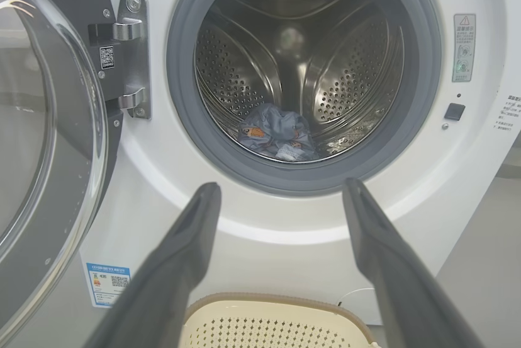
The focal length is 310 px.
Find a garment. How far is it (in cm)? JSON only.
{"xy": [274, 128], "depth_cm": 54.9}
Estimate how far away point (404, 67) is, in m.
0.402
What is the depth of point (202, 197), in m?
0.091
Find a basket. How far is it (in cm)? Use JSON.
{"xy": [252, 330], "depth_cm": 49.5}
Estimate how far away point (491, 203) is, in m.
1.178
